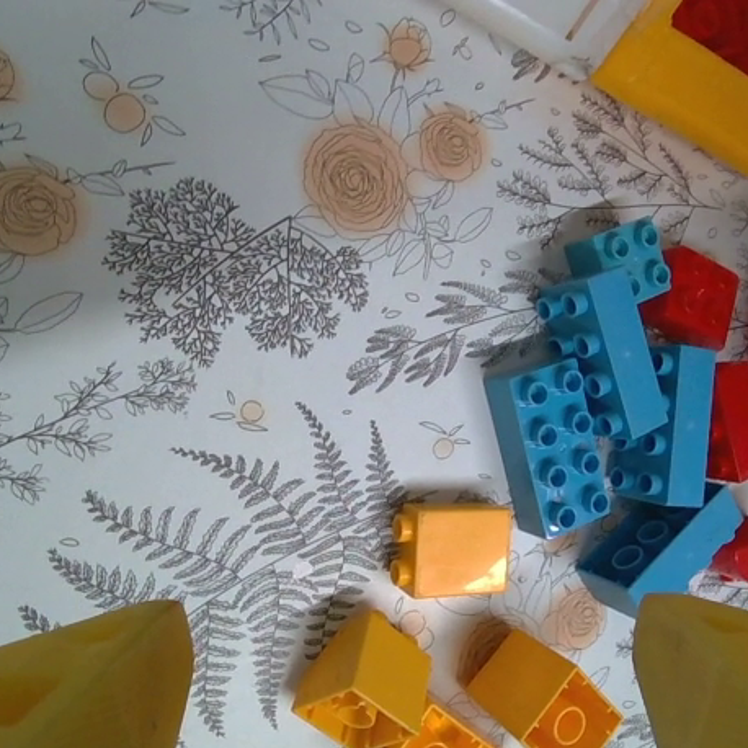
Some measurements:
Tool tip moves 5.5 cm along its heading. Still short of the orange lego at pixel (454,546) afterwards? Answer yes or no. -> yes
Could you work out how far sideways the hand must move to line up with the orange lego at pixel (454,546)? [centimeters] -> 1.7 cm right
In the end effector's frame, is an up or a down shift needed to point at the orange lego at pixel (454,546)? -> down
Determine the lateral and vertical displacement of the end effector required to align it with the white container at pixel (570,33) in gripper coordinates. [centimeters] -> 5.7 cm right, 8.9 cm up
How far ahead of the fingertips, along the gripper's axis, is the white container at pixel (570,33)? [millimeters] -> 183 mm
